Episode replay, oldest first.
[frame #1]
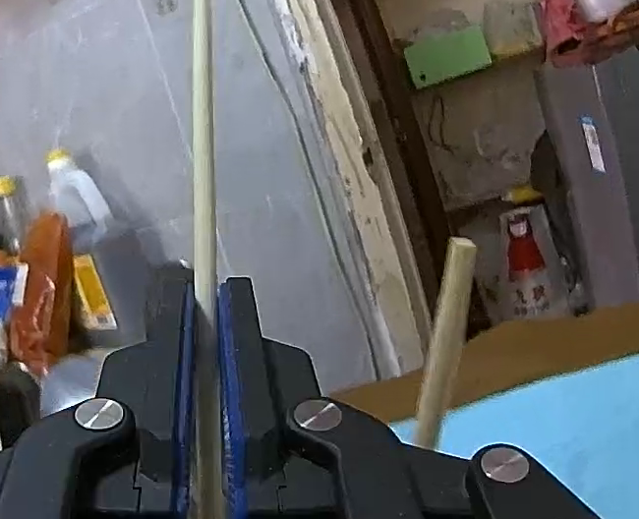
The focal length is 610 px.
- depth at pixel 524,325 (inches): 16.1
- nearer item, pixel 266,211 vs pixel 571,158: pixel 266,211
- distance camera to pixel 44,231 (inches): 26.4
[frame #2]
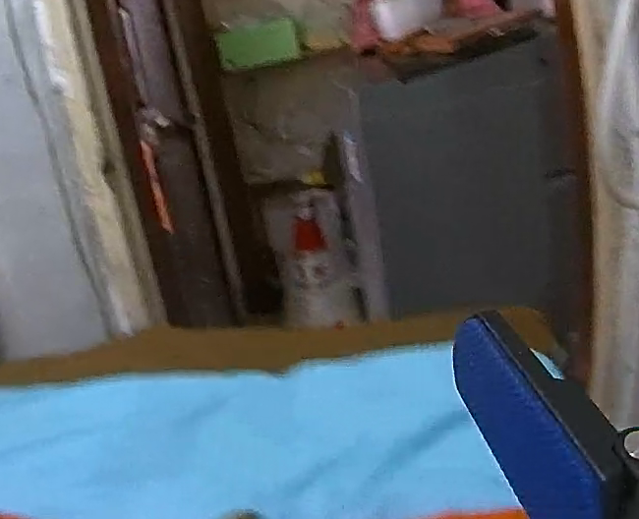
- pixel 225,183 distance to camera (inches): 78.3
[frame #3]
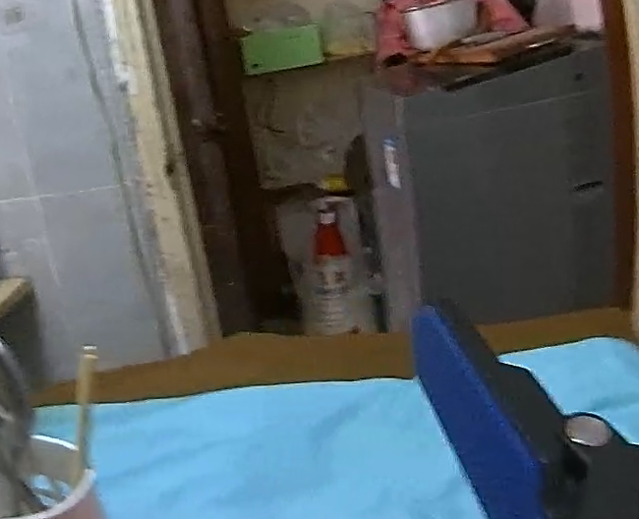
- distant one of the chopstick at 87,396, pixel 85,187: pixel 85,187
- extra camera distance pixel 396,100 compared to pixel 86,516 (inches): 34.6
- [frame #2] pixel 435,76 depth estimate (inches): 41.8
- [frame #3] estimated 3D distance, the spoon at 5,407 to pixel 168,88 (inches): 24.3
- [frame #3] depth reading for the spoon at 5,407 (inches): 9.7
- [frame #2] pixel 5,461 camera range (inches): 15.3
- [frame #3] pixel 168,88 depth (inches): 30.7
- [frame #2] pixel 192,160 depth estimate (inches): 57.0
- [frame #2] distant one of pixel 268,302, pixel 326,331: pixel 268,302
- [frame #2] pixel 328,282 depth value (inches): 71.0
